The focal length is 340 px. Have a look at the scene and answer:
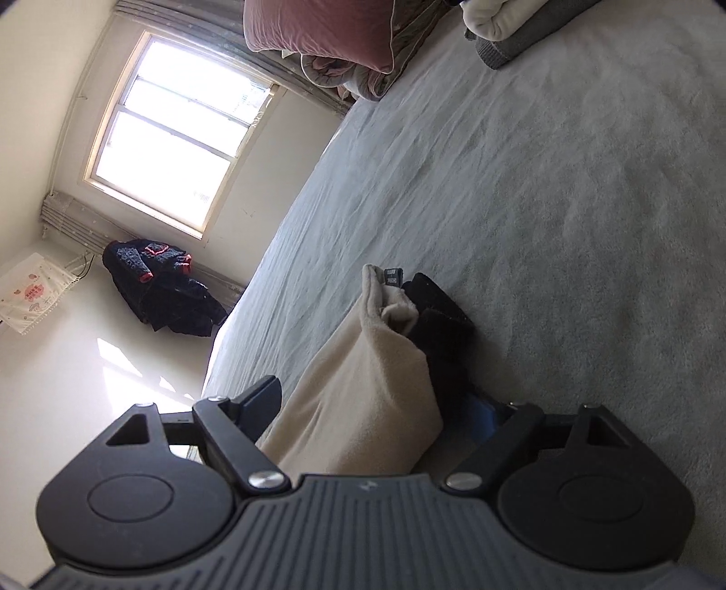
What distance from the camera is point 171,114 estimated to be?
82.27 inches

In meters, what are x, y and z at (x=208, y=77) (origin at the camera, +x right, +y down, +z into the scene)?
(-1.250, -1.770, 2.021)

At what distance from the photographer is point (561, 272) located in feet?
0.42

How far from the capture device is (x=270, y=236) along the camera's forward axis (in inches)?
102.75

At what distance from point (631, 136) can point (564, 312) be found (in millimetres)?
96

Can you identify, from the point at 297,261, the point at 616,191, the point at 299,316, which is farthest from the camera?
the point at 297,261

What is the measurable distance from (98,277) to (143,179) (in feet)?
3.06

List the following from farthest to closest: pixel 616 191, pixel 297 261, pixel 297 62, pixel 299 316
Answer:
1. pixel 297 62
2. pixel 297 261
3. pixel 299 316
4. pixel 616 191

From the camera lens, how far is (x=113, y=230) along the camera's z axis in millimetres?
2274

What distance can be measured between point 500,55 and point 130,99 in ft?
10.00

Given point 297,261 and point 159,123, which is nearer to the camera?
point 297,261

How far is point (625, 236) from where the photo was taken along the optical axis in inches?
4.05

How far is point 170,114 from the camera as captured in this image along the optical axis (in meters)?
2.09

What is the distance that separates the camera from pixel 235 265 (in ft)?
8.82

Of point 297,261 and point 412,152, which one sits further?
point 297,261

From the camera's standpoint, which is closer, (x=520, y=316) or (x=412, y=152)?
(x=520, y=316)

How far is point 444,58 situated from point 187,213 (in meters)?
2.67

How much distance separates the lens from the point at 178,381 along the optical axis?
2156 millimetres

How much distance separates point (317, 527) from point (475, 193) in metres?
0.22

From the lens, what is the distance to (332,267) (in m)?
0.46

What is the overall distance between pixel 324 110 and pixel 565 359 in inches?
99.09

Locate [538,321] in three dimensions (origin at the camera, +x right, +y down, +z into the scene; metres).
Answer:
(0.074, 0.009, 0.131)

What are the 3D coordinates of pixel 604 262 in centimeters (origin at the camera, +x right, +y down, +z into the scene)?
(9.5, -1.6, 11.0)
